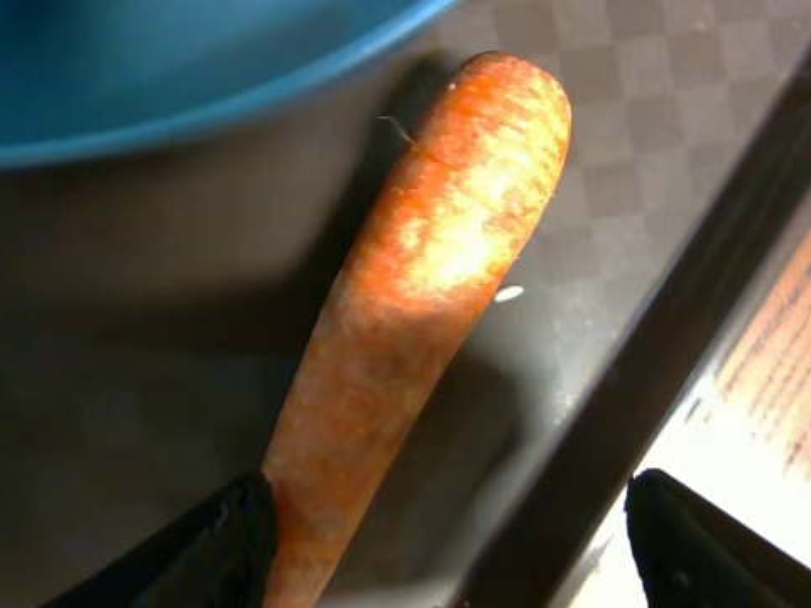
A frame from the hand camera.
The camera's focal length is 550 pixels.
The carrot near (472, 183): nearer than 4 centimetres to the end effector's fingertips?
no
